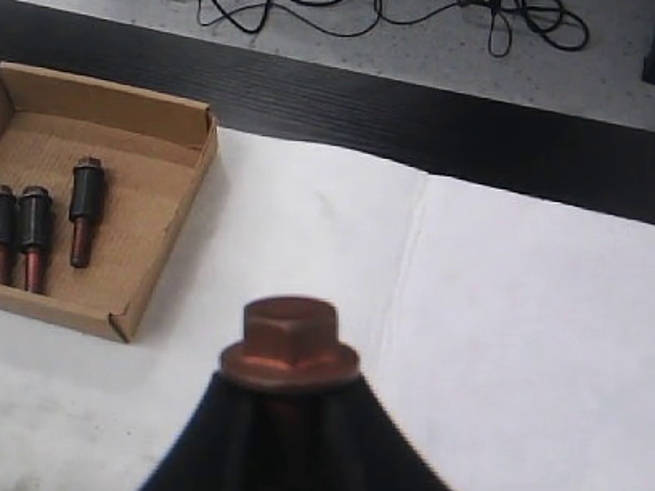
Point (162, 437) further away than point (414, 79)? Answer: No.
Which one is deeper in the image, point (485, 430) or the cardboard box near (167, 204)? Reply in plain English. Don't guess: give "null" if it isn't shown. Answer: The cardboard box near (167, 204) is the more distant one.
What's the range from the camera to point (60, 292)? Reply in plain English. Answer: Approximately 47.4 cm.
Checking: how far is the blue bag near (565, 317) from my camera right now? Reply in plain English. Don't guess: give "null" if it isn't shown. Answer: null
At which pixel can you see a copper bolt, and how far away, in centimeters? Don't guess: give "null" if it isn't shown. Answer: (288, 339), 10.9 cm
